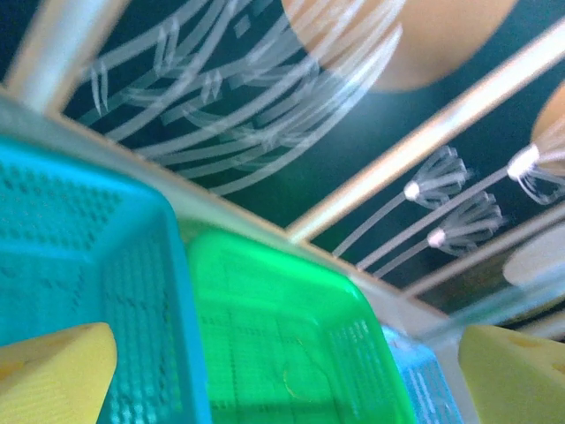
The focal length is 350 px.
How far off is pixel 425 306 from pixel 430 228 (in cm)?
31.6

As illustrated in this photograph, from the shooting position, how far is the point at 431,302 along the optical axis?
0.78 m

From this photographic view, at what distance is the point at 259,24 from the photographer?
0.29 meters

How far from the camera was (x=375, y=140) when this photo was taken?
0.41 metres

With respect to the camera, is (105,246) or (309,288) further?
(309,288)

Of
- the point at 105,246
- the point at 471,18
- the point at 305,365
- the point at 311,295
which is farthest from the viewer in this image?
the point at 311,295

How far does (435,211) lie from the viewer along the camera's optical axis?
53.3 centimetres

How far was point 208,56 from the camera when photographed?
306 mm

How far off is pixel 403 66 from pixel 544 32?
5.66 inches

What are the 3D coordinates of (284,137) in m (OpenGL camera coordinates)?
(0.004, 0.084, -0.384)

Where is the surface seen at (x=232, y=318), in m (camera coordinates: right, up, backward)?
(-0.066, -0.143, -0.479)

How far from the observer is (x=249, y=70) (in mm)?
322

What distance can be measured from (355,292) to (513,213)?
0.29 metres

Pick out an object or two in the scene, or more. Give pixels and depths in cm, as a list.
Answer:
- green basket (291,336): 54.9 cm

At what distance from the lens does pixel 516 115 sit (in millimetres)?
417

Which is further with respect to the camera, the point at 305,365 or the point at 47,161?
the point at 305,365

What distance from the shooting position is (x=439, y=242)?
0.60m

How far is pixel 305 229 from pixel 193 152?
206 mm
